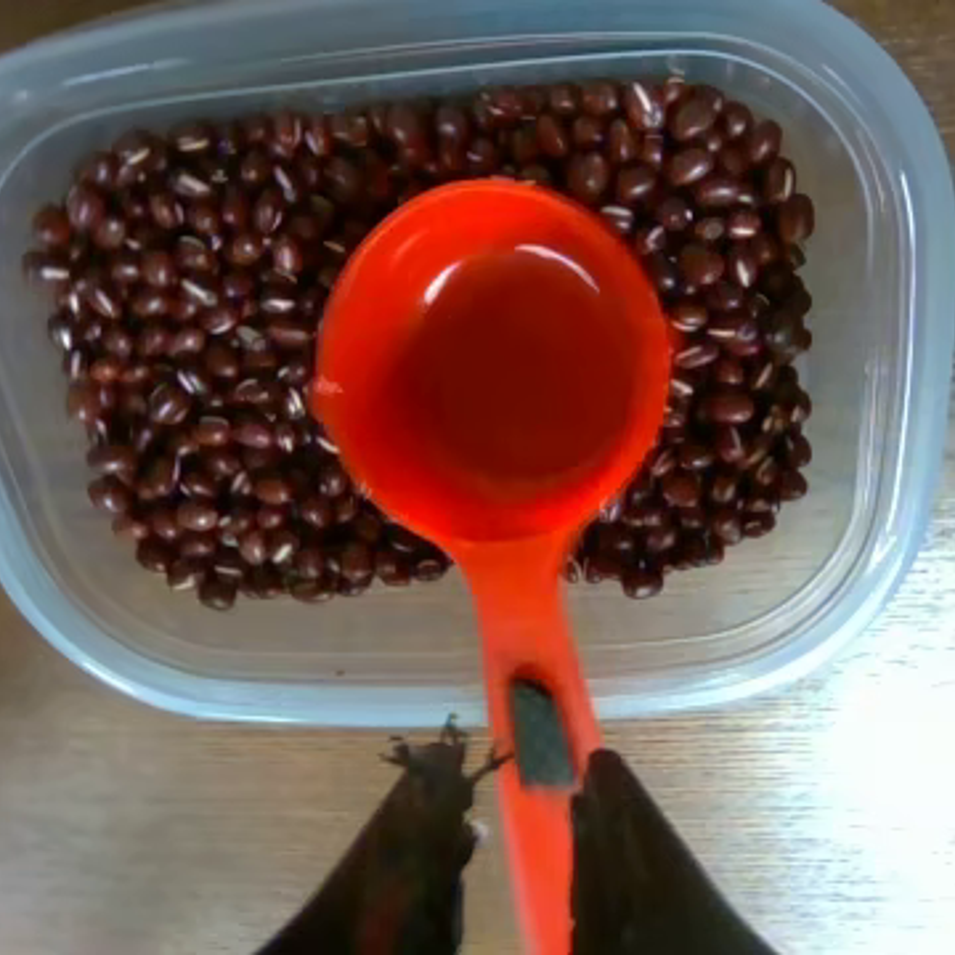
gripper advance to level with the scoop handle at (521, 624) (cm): 4.8
